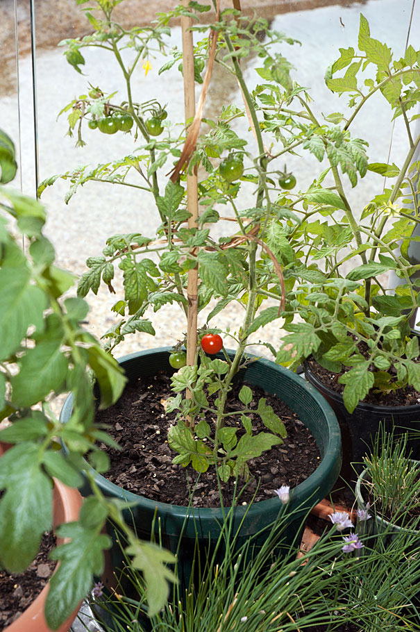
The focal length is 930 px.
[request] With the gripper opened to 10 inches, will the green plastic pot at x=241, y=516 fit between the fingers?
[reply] no
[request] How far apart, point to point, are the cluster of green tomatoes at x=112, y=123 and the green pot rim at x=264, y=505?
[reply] 19.0 inches
